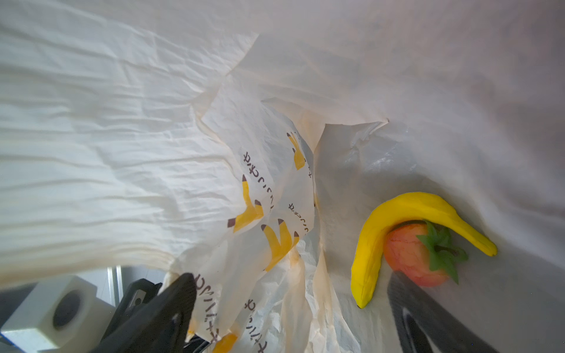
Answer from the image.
From where the picture was taken, the surface at (476,190) is about 173mm away.
The distance separating the surface at (454,228) and the surface at (372,188) is roughly 100mm.
The camera depth at the surface at (454,228) is 174mm.
Of the surface at (508,186) and the surface at (372,188), the one nearer the lens is the surface at (508,186).
The photo places the surface at (379,175) at a depth of 254mm.
